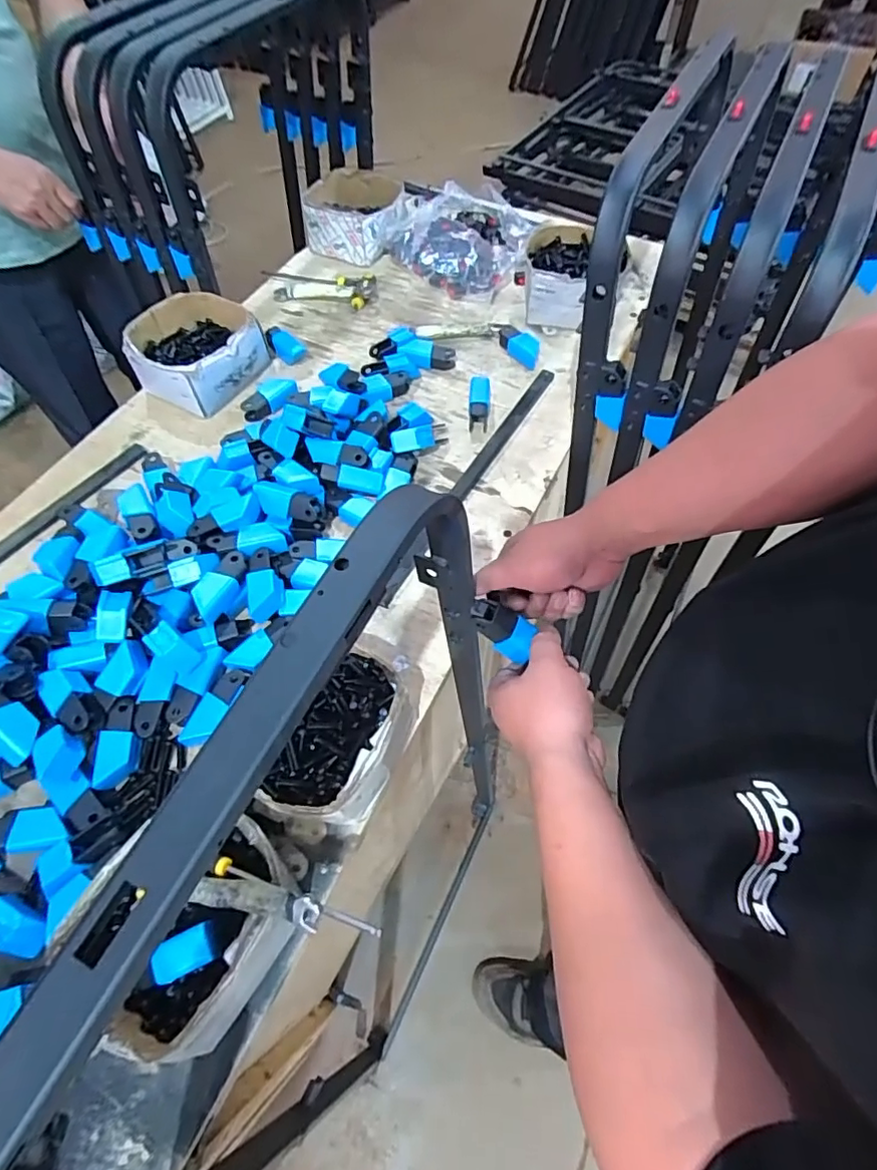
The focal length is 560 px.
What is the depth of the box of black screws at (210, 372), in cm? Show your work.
Edge pixels: (144, 391), (244, 306)
Actual span ≈ 19.1 cm
Span in the image = √((244 − 144)² + (391 − 306)²) = 131 px
Distance = focal length × actual span / span in the image = 560 × 19.1 / 131 = 81.6 cm
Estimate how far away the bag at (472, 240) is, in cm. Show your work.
Edge pixels: (405, 204), (521, 269)
Actual span ≈ 23.4 cm
Span in the image = √((521 − 405)² + (269 − 204)²) = 133 px
Distance = focal length × actual span / span in the image = 560 × 23.4 / 133 = 98.5 cm
